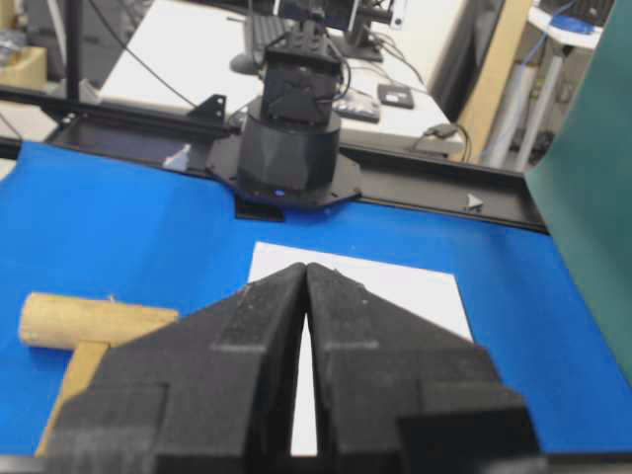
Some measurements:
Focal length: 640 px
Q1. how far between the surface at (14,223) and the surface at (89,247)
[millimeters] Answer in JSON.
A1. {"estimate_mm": 84}

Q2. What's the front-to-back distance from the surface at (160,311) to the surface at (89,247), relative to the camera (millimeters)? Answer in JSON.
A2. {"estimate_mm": 112}

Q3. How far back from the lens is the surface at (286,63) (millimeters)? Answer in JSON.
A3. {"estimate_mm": 654}

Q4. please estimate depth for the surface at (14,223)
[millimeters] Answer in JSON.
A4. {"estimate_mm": 632}

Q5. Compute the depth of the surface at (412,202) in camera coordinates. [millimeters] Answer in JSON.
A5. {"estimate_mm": 816}

